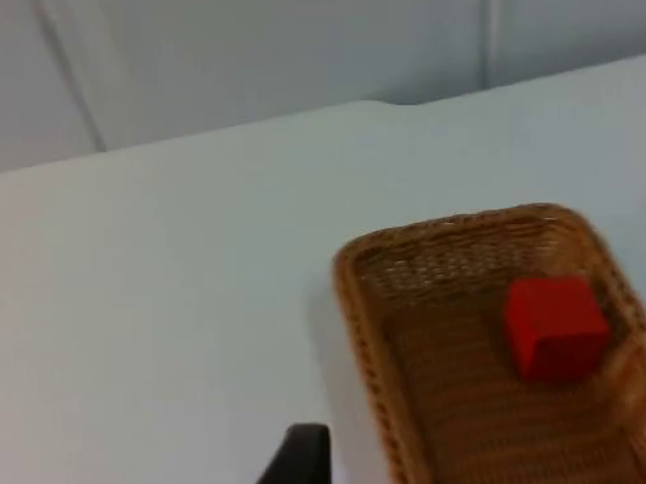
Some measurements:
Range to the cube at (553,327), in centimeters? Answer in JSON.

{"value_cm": 49.1}

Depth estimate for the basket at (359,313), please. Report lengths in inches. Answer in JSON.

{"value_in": 20.3}

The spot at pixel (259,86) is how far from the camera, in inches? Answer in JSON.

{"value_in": 30.5}

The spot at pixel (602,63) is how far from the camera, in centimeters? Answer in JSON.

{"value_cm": 85.6}

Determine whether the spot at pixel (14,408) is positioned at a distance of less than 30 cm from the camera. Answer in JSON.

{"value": false}

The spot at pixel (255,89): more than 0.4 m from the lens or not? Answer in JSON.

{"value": true}

